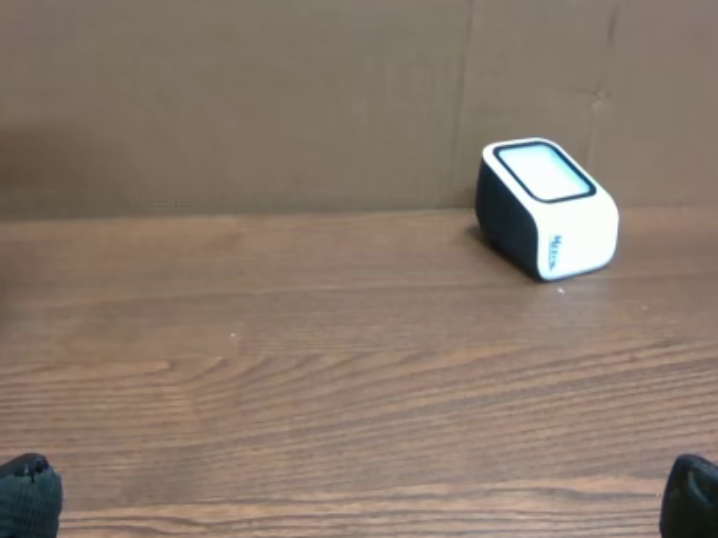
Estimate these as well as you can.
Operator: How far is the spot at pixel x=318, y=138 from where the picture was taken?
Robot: Somewhere near 0.603 m.
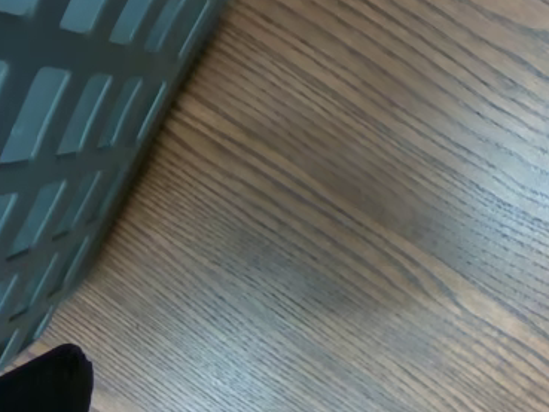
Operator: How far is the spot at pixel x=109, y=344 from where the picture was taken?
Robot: Somewhere near 0.272 m.
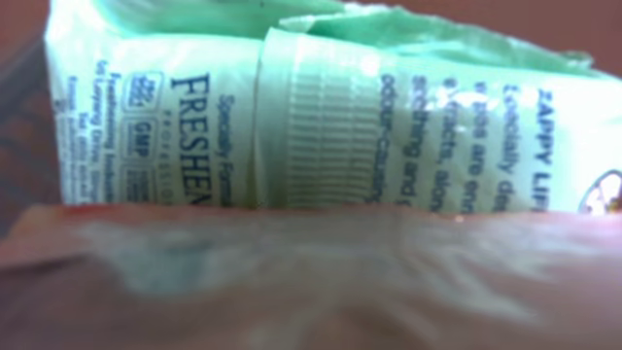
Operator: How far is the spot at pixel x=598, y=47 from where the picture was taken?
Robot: Somewhere near 0.425 m.
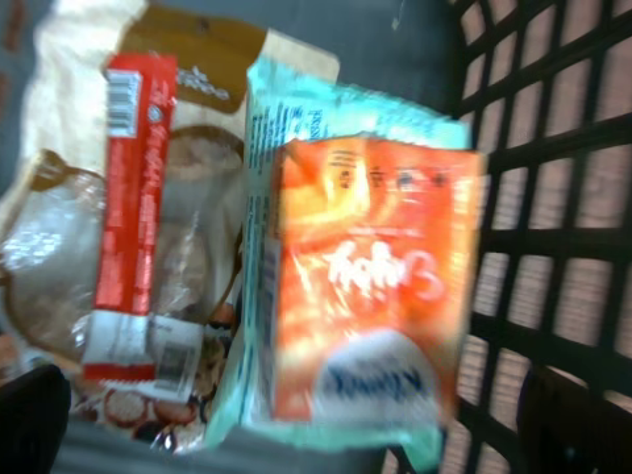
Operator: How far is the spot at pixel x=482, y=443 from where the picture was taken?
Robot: Somewhere near 0.164 m.
